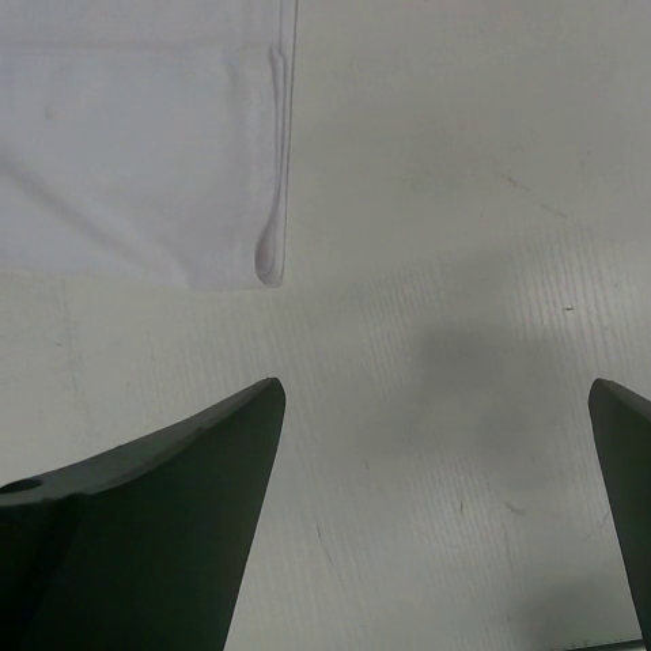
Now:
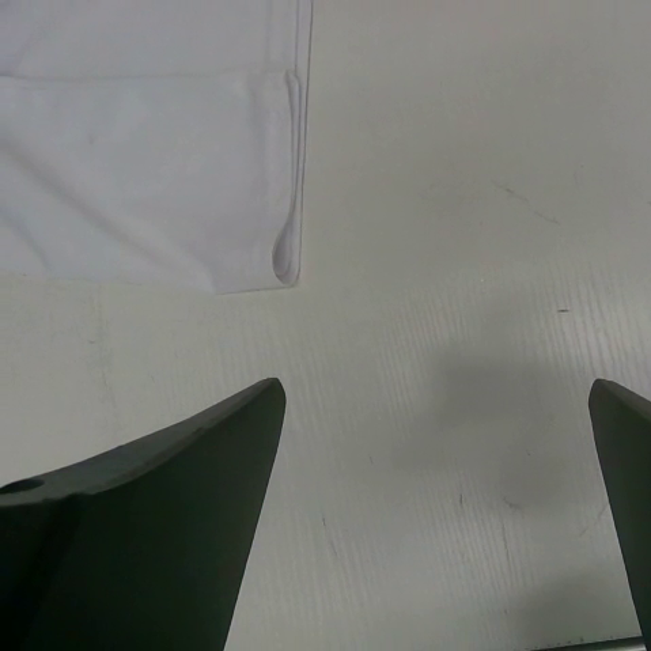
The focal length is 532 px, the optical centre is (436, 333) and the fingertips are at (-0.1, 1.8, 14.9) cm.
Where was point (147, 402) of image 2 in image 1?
[123, 408]
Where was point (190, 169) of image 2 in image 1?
[163, 154]
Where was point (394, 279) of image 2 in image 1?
[387, 275]
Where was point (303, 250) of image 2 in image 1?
[287, 244]
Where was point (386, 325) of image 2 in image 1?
[380, 325]
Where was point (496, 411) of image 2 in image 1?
[498, 413]
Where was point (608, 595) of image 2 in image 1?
[614, 599]
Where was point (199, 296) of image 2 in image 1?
[176, 295]
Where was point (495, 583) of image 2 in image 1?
[497, 589]
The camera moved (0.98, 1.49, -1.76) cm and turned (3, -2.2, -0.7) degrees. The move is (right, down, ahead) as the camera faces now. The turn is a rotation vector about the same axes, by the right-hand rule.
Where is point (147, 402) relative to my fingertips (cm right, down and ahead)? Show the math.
Match in image 1: (123, 408)
Lens distortion: small
With the camera's turn undone = (123, 408) rotated by (-3, 2.2, 0.7) degrees = (146, 431)
Parallax in y = 431 - 402 = 29 px
Pixels from centre = 431 - 333 = 98 px
Depth = (focal length * move down - pixels from centre * move ahead) / parallax = (532 * 1.49 - 98 * (-1.76)) / 29 = (792.68 - (-172.48)) / 29 = 965.16 / 29 = 33.3 cm
Right of the camera: about -18.3 cm
Down from the camera: about 4.4 cm
Offset = (right, down, depth) - fingertips = (-18.3, 4.4, 33.3) - (-0.1, 1.8, 14.9) = (-18.2, 2.6, 18.4) cm
Between the fingers? no
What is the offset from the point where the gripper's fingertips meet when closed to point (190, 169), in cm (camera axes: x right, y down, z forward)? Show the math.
Match in image 1: (163, 154)
Lens distortion: small, but there's too little parallax to triangulate reliably
Depth: about 32.7 cm
Right of the camera = (x - centre x) * depth / focal length = (190 - 436) * 32.7 / 532 = -15.1 cm
Down from the camera = (y - centre y) * depth / focal length = (169 - 333) * 32.7 / 532 = -10.1 cm
Offset = (right, down, depth) - fingertips = (-15.1, -10.1, 32.7) - (-0.1, 1.8, 14.9) = (-15.0, -11.9, 17.8) cm
Between the fingers? no
